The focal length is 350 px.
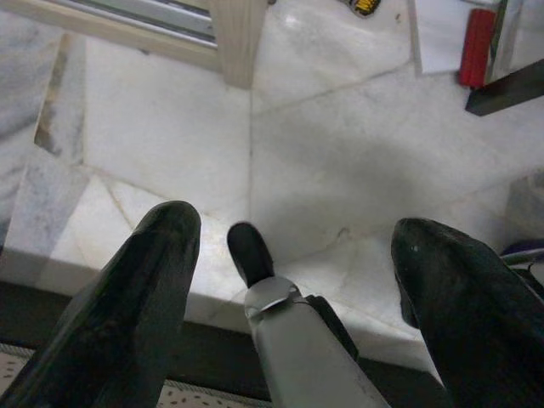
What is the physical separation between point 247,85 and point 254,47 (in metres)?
0.087

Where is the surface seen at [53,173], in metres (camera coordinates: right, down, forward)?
(-0.410, -0.060, 0.646)

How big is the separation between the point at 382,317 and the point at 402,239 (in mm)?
663

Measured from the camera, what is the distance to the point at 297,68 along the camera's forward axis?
661mm

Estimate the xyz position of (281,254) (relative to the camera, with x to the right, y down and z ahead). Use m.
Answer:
(0.016, 0.096, 0.681)

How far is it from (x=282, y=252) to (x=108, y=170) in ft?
1.203

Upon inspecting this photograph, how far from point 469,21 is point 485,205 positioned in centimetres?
35.8

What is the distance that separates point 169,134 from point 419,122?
19.24 inches

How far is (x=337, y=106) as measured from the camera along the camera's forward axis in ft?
2.206

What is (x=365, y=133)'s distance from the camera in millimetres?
680

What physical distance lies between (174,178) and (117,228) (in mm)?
144

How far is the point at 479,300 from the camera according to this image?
0.211ft

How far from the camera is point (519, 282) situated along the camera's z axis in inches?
2.60

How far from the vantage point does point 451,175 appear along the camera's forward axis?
69.2cm

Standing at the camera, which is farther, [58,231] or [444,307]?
[58,231]

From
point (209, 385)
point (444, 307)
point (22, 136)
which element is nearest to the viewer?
point (444, 307)

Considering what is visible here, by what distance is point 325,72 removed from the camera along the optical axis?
2.185ft

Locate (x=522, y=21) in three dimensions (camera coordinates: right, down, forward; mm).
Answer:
(447, -331, 618)

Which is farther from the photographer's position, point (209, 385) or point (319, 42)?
point (319, 42)

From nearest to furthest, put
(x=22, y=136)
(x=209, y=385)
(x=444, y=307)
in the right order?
(x=444, y=307)
(x=209, y=385)
(x=22, y=136)

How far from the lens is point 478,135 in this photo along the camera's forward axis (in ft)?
2.247

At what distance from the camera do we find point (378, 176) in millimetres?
688
